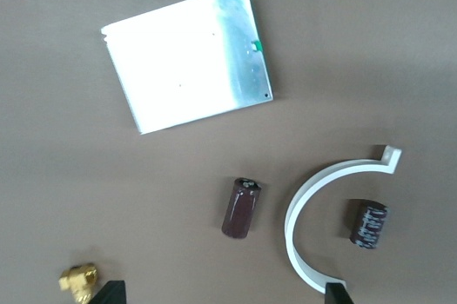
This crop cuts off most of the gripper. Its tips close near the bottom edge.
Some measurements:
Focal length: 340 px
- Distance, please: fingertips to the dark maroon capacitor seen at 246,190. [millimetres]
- I'd put it at 193 mm.
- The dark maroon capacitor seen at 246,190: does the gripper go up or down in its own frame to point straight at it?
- Shift up.
